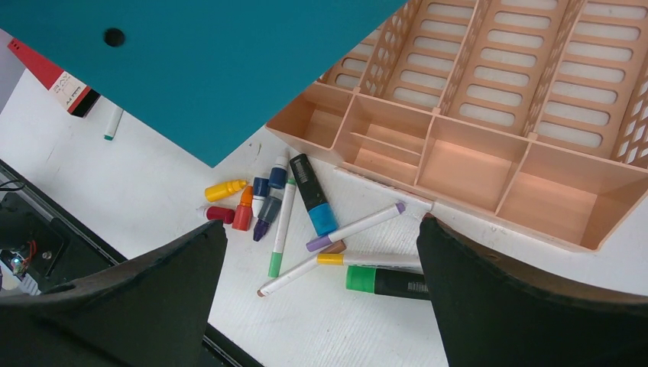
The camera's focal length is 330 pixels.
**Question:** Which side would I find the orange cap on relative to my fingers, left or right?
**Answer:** Left

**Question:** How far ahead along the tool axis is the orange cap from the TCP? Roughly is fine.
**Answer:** 18 centimetres

